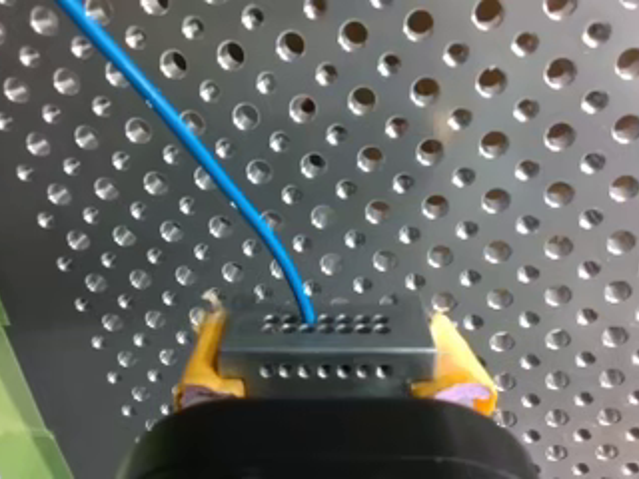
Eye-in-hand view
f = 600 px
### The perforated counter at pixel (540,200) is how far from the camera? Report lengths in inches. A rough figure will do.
8 in

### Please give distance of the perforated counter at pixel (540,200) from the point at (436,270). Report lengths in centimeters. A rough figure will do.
4 cm

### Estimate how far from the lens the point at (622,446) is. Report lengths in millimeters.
249 mm

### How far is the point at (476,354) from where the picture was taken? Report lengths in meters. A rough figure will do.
0.24 m

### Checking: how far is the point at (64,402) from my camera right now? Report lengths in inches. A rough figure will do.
11 in

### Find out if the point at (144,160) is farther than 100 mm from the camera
Yes

